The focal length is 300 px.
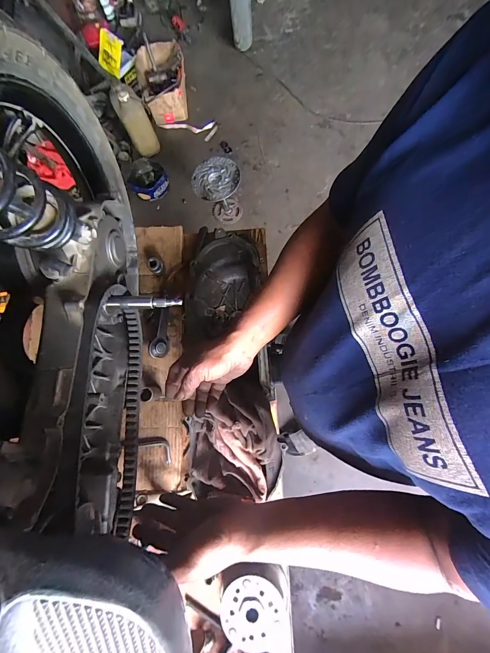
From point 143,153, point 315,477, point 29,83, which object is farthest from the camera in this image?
point 143,153

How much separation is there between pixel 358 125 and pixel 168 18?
141.7cm

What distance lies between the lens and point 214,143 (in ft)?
5.334

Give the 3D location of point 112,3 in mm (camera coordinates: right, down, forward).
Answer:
(-802, -1957, 1789)

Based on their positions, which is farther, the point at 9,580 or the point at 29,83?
the point at 29,83

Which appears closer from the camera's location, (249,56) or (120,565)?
(120,565)

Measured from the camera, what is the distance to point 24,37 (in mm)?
305

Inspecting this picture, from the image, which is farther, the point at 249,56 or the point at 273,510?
the point at 249,56

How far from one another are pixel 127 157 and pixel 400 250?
1764 millimetres

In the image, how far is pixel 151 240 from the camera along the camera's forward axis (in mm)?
677

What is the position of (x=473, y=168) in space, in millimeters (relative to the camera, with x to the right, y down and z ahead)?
(139, -97, 180)

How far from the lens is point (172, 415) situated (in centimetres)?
60.6

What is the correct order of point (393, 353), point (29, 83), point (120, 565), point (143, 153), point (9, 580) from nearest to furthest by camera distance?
point (9, 580) < point (120, 565) < point (393, 353) < point (29, 83) < point (143, 153)

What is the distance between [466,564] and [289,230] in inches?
55.07

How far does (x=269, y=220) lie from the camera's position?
4.861ft

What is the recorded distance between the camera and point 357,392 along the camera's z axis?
0.287 metres

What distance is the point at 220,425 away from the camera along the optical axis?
48.5 cm

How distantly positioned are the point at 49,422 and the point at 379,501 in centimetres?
37.1

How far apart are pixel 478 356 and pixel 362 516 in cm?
25.2

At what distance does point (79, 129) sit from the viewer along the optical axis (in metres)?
0.428

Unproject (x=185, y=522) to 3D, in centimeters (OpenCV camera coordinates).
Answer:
(-7.7, 25.7, 38.8)

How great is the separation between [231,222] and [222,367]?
1222mm

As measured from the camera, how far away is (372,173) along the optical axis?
251 mm
